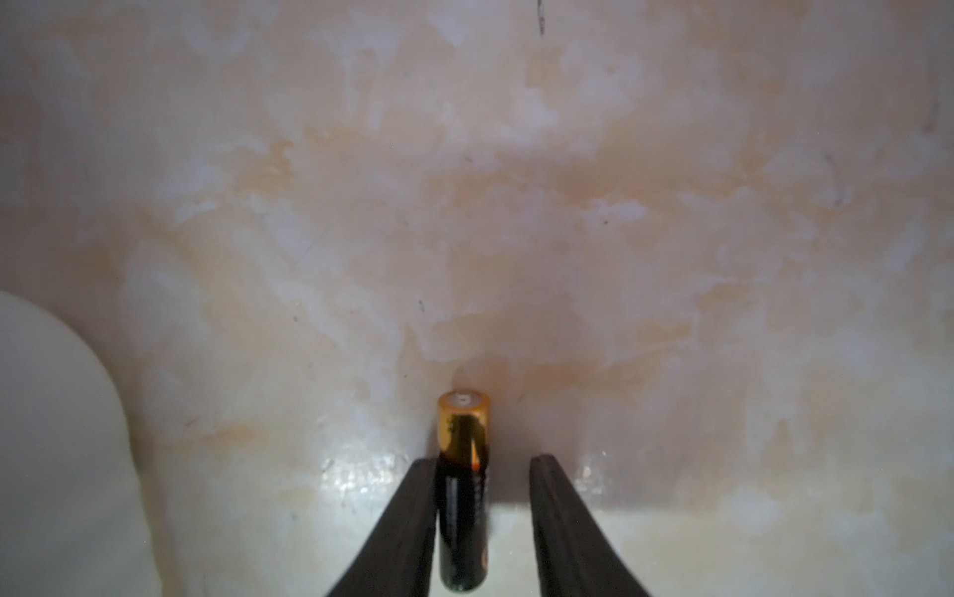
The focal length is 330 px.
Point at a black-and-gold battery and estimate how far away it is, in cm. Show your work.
Position in the image: (462, 405)
Endpoints: (435, 490), (486, 490)
Size in the image = 486 - 435 = 51 px
Real size: about 1.3 cm
Distance = focal length * real size / size in the image = 330 * 1.3 / 51 = 8.4 cm
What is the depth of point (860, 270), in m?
0.091
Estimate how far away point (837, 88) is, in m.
0.086
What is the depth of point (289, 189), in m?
0.090
